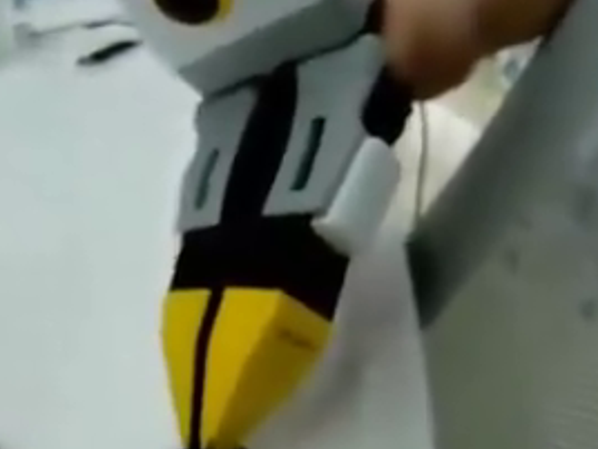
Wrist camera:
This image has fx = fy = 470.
<question>Could you estimate how far the spot at pixel 248,123 is from the camera (inches)? Round it.</question>
<answer>That's 6 in.</answer>
<question>Could you estimate how far the spot at pixel 139,106 is from the camera (inches)? Round it.</question>
<answer>That's 16 in.</answer>
<question>Could you estimate how far the spot at pixel 338,179 is from the camera (inches)? Round it.</question>
<answer>That's 5 in.</answer>
<question>Could you estimate how far the spot at pixel 500,186 is from the camera (inches)? Round it.</question>
<answer>That's 9 in.</answer>
